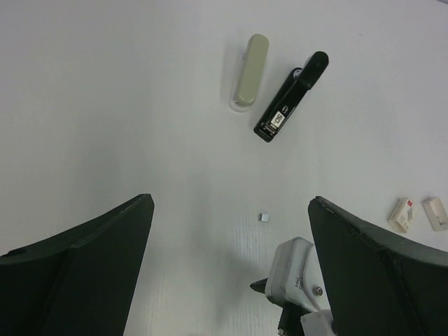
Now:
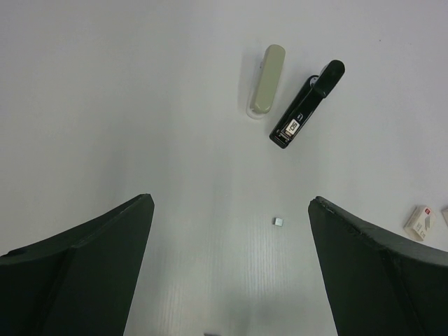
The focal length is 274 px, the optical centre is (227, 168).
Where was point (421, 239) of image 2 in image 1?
[405, 231]
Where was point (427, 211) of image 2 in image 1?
[409, 203]
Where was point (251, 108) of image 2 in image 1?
[235, 100]
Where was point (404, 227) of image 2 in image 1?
[388, 220]
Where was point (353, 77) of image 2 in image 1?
[336, 70]
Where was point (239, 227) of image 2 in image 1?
[224, 225]
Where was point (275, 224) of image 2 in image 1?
[261, 220]
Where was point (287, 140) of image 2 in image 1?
[272, 133]
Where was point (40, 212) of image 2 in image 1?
[1, 216]
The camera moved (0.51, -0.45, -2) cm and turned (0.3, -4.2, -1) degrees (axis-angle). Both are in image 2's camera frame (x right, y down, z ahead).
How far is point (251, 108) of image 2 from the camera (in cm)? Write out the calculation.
Match in image 1: (235, 100)
Lens distortion: small
Corrected for the turn = (235, 100) rotated by (-0.3, 4.2, 1) degrees = (256, 102)
Disparity in y = 102 - 108 = -6 px, too small to triangulate
Depth ≈ 40.3 cm
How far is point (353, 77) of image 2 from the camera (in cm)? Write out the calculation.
Match in image 1: (336, 70)
Lens distortion: small
Corrected for the turn = (336, 70) rotated by (-0.3, 4.2, 1) degrees = (362, 71)
Disparity in x = 362 - 353 = 9 px, too small to triangulate
Depth ≈ 49.4 cm
